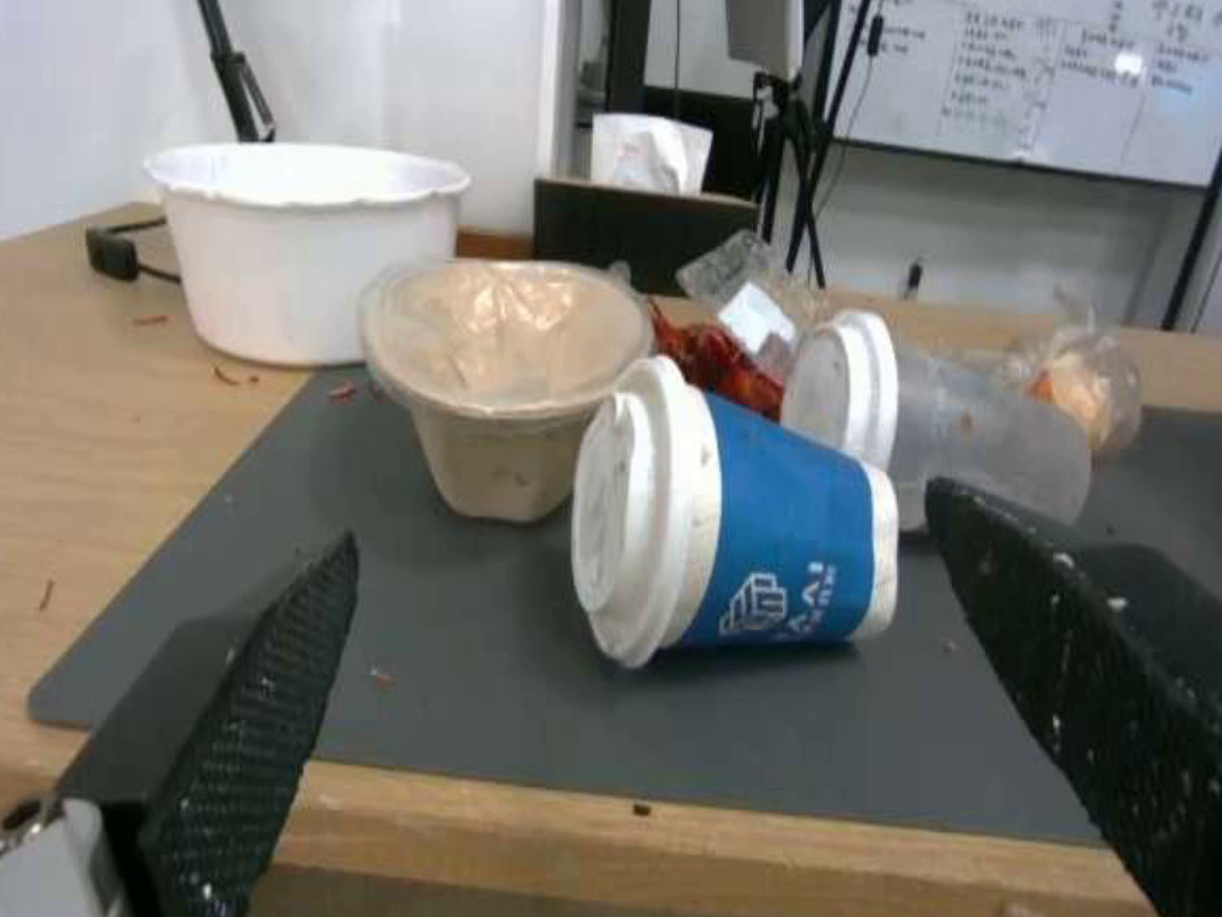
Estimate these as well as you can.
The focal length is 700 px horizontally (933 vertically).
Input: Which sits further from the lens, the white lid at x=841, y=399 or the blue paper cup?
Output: the white lid
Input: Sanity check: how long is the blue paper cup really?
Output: ~13.0 centimeters
